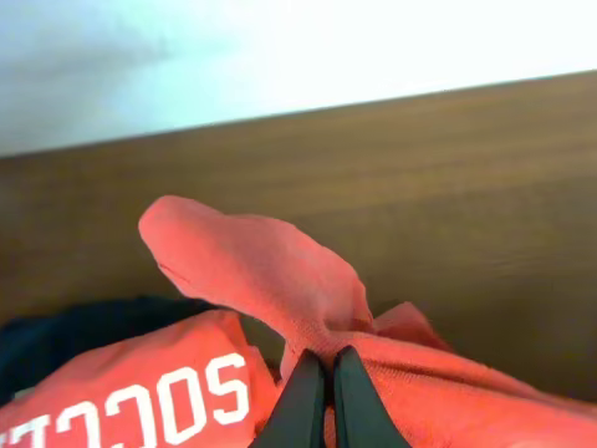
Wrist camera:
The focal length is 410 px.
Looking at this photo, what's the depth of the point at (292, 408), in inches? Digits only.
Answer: 2.6
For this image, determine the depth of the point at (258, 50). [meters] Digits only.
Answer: 0.448
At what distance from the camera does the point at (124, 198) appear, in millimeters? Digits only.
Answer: 531
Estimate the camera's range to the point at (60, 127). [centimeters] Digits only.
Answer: 55.2
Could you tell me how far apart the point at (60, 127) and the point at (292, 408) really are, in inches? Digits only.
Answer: 23.5
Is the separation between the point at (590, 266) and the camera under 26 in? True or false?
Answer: true
